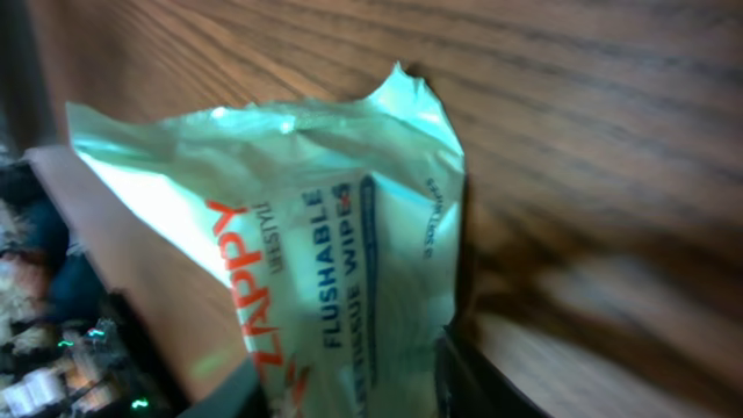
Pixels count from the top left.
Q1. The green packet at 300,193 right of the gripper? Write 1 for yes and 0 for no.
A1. 0

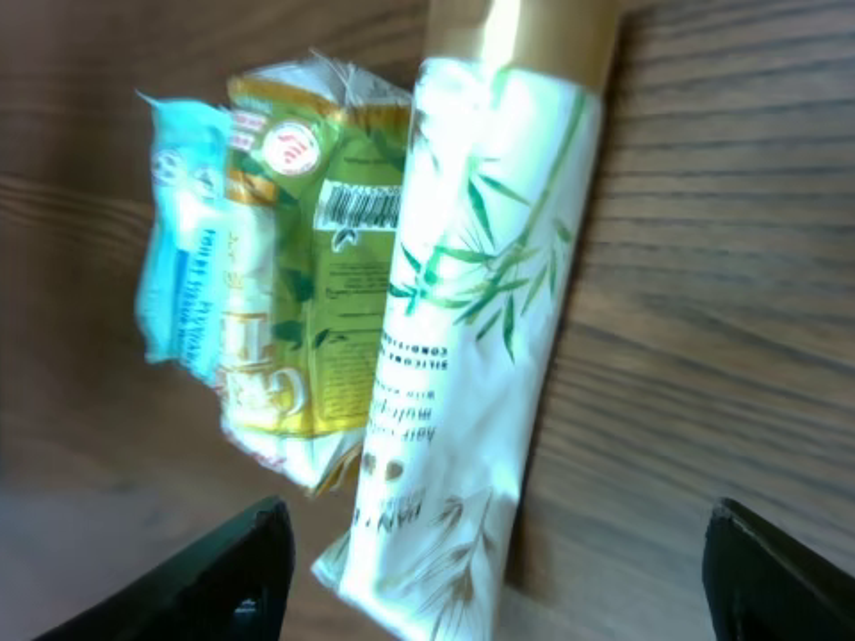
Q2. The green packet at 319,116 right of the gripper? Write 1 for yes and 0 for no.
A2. 0

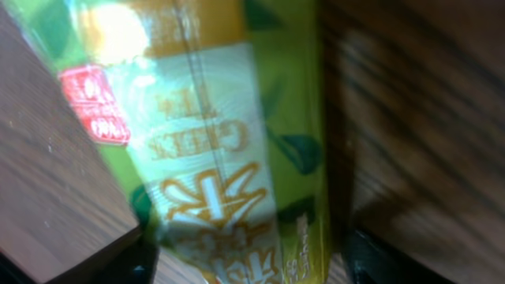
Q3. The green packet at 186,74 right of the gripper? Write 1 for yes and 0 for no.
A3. 0

